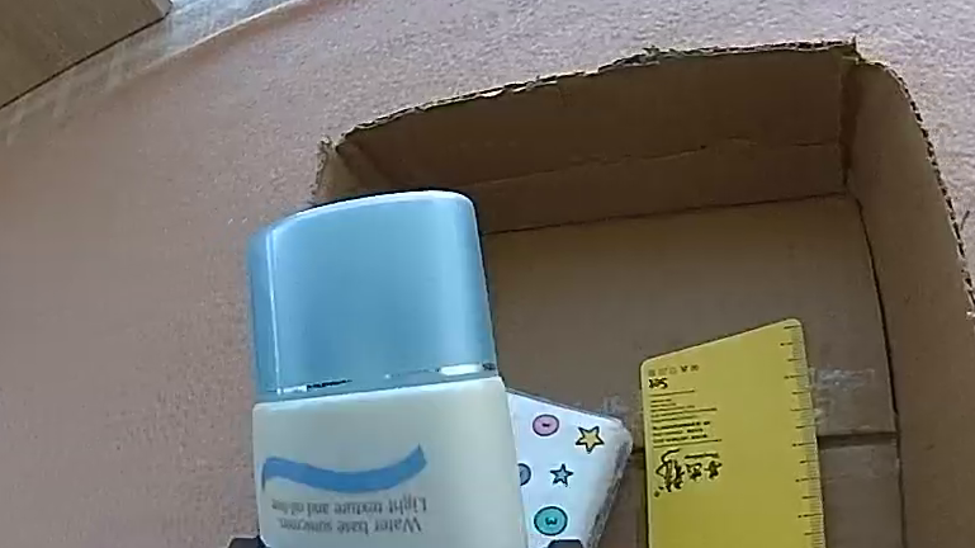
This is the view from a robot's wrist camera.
If the arm is centered on the yellow-and-black flat card package and needs to be centered on the pale blue cap near (372,297), does it move right or left in the camera view? Answer: left
Suppose a cable pulls the yellow-and-black flat card package and the pale blue cap near (372,297) toward the lens at the same speed. Does the pale blue cap near (372,297) arrive first? Answer: yes
To approach the yellow-and-black flat card package, should a gripper at the image's centre head right or left in the picture? Answer: right
Compared with panning right, does panning the camera left carry less or more chance of the open brown cardboard box near (943,267) blocking the middle of the view? Answer: less
Suppose someone stood far beyond both objects, looking straight back toward the camera. Which would be farther from them, the pale blue cap near (372,297) or the yellow-and-black flat card package? Answer: the pale blue cap
